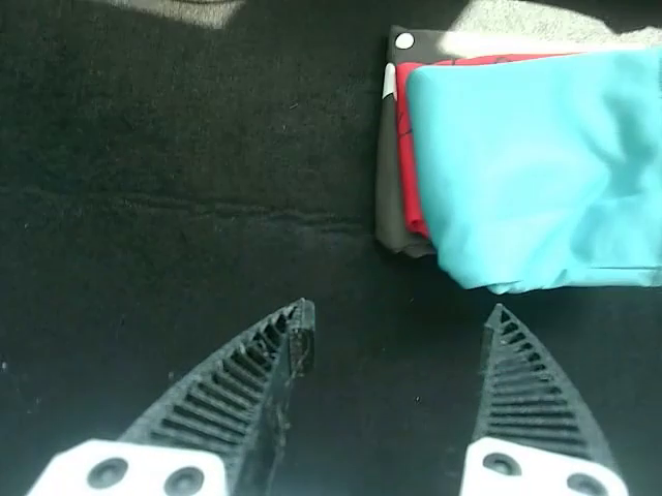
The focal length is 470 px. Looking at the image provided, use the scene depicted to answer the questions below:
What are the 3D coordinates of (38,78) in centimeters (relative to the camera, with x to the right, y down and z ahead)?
(-19.7, -11.0, 30.2)

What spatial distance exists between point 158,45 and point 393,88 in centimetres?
16.0

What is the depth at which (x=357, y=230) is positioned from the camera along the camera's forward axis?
318mm

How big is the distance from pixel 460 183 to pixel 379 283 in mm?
97

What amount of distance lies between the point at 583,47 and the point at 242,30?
0.25 metres

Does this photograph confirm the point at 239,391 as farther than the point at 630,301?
No

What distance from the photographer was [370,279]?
31.7 cm

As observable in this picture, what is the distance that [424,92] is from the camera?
0.882ft

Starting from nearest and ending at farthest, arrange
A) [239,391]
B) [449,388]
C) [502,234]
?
[239,391], [502,234], [449,388]

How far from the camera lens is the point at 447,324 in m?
0.32

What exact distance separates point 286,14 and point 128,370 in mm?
260

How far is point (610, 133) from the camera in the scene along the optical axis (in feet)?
0.90

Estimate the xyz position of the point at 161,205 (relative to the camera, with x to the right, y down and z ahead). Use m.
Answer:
(-0.117, -0.028, 0.303)

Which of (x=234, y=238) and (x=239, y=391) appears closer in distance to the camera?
(x=239, y=391)

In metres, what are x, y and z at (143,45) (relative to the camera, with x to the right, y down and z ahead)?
(-0.133, -0.136, 0.313)

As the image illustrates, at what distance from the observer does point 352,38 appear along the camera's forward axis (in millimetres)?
332

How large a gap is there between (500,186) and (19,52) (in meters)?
0.32

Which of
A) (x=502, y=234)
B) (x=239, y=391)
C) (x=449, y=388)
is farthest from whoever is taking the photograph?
(x=449, y=388)

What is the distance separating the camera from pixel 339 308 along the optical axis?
0.31m

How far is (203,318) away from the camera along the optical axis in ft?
0.98

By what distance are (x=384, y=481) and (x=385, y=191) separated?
7.42 inches

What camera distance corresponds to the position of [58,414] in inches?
11.16

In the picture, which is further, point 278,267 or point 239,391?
point 278,267
